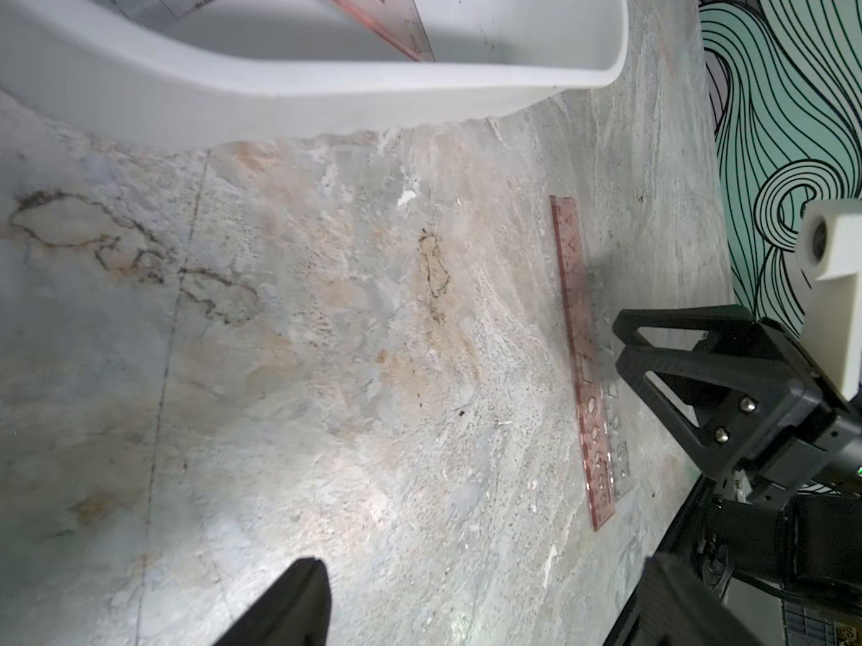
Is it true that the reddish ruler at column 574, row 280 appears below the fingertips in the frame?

no

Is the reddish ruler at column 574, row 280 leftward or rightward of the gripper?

right

